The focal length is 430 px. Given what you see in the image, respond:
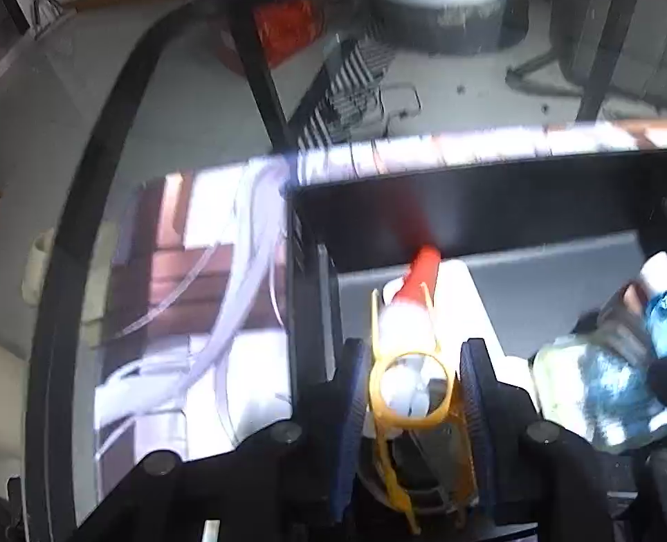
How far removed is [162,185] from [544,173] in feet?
0.730

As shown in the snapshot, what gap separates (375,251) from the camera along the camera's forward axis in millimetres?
183

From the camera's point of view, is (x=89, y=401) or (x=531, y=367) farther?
(x=89, y=401)

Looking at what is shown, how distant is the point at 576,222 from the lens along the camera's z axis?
17.0 centimetres

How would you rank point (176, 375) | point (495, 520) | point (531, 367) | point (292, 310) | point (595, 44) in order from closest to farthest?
1. point (495, 520)
2. point (292, 310)
3. point (531, 367)
4. point (176, 375)
5. point (595, 44)

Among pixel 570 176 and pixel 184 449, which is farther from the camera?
pixel 184 449

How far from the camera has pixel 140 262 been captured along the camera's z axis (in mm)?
233

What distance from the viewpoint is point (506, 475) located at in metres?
0.066

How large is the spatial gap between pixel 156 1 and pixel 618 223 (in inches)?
72.24

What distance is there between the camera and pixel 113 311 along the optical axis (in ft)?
0.727

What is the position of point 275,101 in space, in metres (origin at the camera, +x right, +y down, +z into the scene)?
(-0.045, -0.118, 0.284)

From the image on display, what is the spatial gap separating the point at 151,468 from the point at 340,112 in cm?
24.3

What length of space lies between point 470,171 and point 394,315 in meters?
0.059

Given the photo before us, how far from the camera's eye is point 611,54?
10.01 inches

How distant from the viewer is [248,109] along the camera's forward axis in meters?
0.285

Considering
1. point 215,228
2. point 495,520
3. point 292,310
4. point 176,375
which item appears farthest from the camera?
point 215,228

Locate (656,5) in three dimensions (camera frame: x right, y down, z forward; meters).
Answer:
(0.332, -0.285, 0.288)

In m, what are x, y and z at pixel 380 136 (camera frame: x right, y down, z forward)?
(0.028, -0.082, 0.250)

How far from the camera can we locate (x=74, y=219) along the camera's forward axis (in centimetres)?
27.2

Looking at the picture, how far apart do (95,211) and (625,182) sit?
32.1 centimetres

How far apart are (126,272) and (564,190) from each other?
0.762 ft

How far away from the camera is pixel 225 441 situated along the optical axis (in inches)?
7.10
